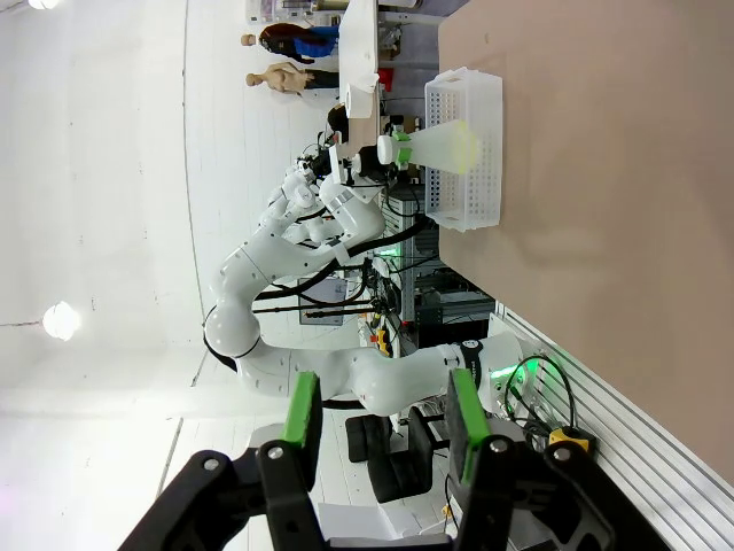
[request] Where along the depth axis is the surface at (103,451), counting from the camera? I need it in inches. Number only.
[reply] 103.8
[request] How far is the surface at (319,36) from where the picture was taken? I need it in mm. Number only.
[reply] 3405
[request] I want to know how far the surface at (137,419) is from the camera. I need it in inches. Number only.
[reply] 122.0
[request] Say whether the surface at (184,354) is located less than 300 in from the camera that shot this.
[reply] Yes
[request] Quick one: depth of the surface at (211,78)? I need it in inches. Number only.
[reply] 153.0
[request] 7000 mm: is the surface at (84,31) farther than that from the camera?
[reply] No
